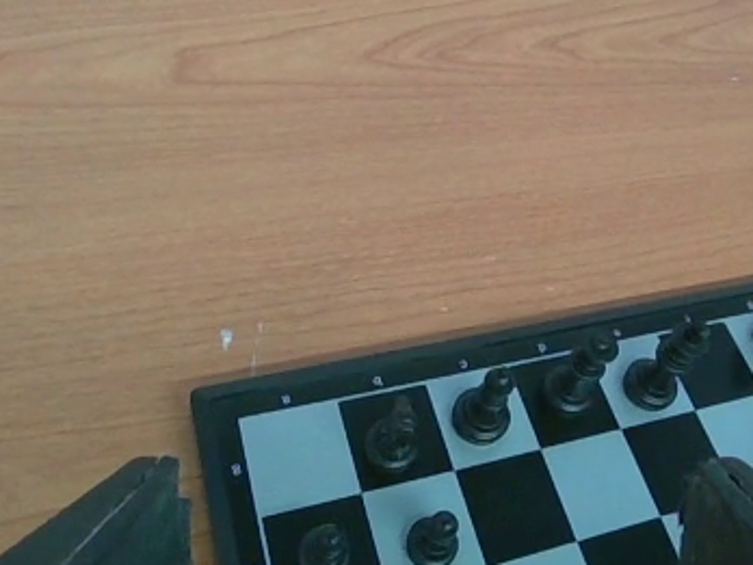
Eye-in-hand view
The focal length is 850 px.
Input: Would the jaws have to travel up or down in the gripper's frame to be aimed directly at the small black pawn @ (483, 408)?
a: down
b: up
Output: a: down
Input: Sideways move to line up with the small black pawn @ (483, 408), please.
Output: 1.6 cm to the right
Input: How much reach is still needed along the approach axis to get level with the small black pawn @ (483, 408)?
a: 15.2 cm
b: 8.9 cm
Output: a: 15.2 cm
